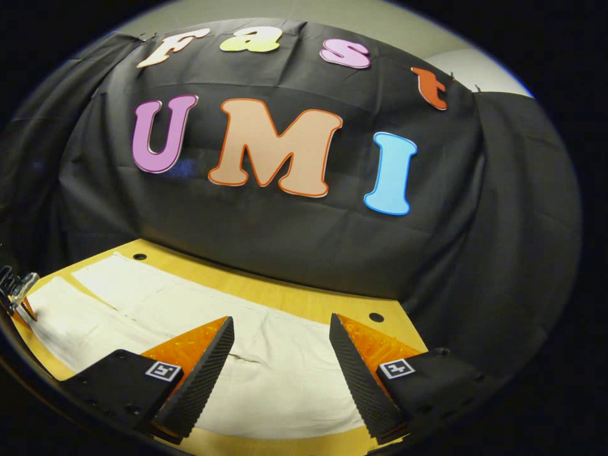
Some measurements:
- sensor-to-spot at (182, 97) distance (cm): 41.0
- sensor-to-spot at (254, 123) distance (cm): 48.7
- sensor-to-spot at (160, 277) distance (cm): 45.0
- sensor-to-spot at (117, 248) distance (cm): 49.3
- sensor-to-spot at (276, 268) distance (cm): 62.1
